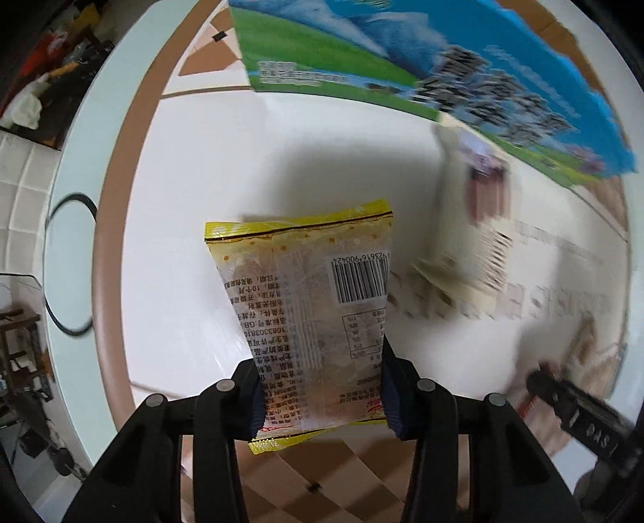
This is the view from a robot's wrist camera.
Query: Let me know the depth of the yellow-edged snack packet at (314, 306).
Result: 96 mm
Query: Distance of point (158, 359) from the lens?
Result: 162 mm
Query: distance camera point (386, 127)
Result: 167 mm
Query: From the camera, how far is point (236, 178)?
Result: 161 mm
